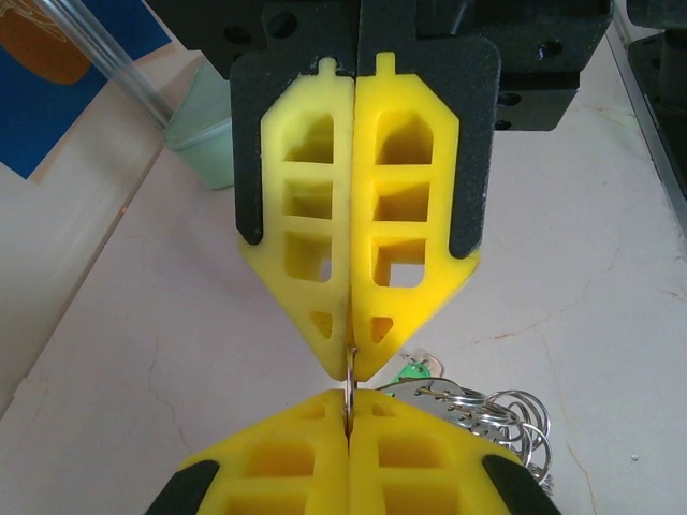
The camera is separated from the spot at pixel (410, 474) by 0.061 m.
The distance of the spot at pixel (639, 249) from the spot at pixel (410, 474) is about 0.302 m.
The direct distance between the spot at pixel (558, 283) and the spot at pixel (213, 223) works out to 0.417 m.
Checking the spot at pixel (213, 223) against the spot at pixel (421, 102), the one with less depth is the spot at pixel (421, 102).
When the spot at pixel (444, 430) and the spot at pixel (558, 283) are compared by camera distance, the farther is the spot at pixel (558, 283).
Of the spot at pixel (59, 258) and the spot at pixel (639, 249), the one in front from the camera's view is the spot at pixel (639, 249).
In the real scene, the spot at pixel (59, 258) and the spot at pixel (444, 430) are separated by 0.721 m, point to point.
